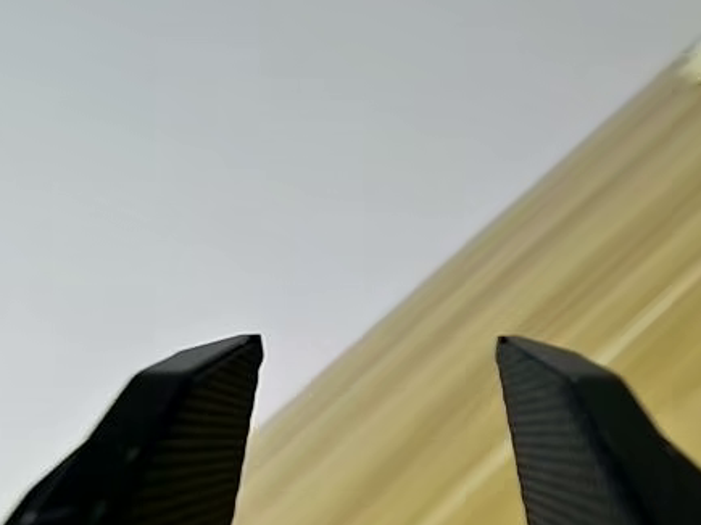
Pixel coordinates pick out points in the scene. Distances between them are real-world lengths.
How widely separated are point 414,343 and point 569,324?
19.4 centimetres

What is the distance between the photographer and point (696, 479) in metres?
0.056

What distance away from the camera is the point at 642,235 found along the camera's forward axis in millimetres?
347

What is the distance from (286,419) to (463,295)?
251mm

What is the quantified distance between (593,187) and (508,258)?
113 millimetres

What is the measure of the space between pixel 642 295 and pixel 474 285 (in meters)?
0.218

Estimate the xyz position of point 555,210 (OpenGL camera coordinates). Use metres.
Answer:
(0.220, 0.056, -0.518)

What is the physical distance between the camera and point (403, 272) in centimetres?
58.4

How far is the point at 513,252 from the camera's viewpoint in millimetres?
505

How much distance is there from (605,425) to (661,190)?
391mm

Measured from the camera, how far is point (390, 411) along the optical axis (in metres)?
0.405

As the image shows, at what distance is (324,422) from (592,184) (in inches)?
14.62

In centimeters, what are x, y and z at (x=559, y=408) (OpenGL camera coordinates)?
(3.1, -2.1, -6.9)

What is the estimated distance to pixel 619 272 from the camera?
1.079ft

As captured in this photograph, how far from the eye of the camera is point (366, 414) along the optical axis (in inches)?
16.96

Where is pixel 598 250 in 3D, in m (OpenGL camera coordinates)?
(0.195, 0.009, -0.375)

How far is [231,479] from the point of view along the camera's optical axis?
0.084m

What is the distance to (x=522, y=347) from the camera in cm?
8.8
